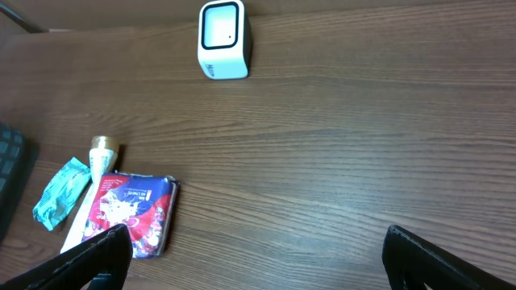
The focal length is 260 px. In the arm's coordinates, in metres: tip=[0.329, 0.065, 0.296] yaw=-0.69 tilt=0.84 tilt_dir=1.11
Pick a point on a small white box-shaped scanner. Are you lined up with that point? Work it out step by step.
Small white box-shaped scanner: at (224, 45)
Where the gripper would land if lowered straight down: (309, 245)
Gap right in the image ≈ -0.123 m
Gap up in the image ≈ 0.333 m
Image right, in the arm's axes = (cos(yaw), sin(yaw)) = (cos(-0.69), sin(-0.69)) = (0.771, -0.637)
Image up, in the arm's axes = (-sin(yaw), cos(yaw)) = (0.637, 0.771)
Move = gap right · image right + gap up · image up = -0.123 · (0.771, -0.637) + 0.333 · (0.637, 0.771) = (0.117, 0.335) m
New position = tip + move = (0.329, 0.065) + (0.117, 0.335) = (0.446, 0.400) m
Length of the move = √(0.117² + 0.335²) = 0.355 m
Lined up (within 0.02 m)? 0.355 ≥ 0.02, so no
